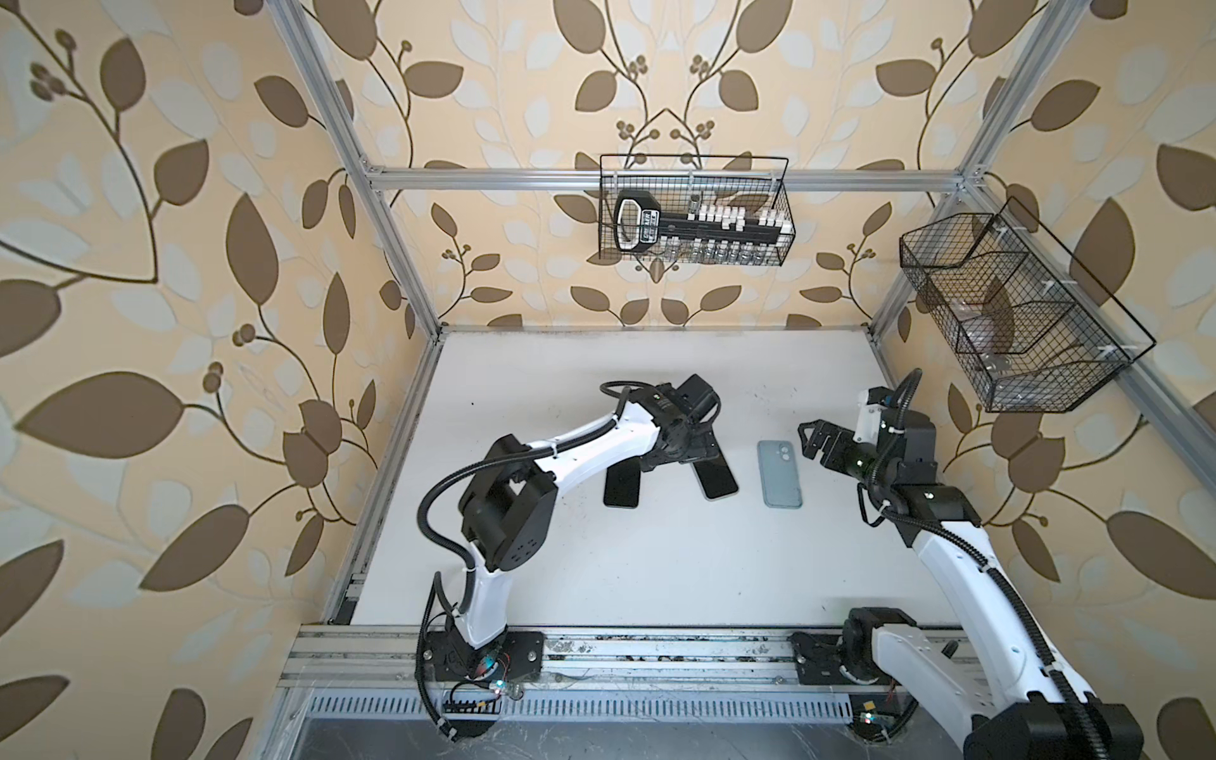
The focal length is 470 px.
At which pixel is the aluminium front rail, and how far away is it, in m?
(332, 677), 0.742 m
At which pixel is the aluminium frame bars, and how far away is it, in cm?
(378, 182), 94.2 cm
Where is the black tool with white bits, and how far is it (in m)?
(639, 222), 0.848 m
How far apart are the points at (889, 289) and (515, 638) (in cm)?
112.7
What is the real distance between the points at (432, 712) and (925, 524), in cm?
74.2
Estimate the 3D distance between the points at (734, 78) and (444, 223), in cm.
65.3
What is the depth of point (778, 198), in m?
0.941
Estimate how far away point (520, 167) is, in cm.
93.5
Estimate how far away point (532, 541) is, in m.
0.515
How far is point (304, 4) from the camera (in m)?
0.737
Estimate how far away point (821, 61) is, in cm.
78.7
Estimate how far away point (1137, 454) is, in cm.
63.0
